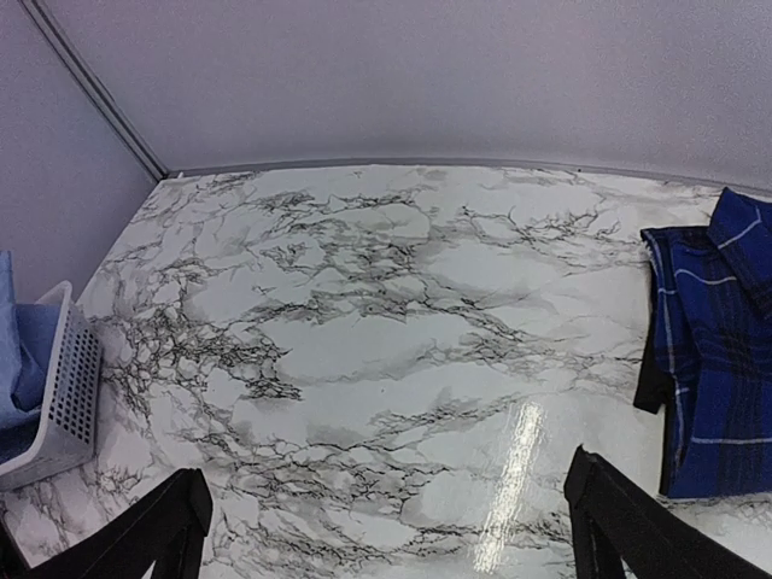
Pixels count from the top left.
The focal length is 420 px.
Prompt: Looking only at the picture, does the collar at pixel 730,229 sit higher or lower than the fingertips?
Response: higher

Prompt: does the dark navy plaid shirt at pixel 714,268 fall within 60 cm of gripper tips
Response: yes

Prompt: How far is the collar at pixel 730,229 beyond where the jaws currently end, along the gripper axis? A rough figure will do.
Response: 18 cm

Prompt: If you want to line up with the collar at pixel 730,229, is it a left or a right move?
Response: right

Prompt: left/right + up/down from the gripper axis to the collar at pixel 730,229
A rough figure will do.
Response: right 28 cm; up 2 cm

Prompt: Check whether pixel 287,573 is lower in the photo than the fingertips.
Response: yes

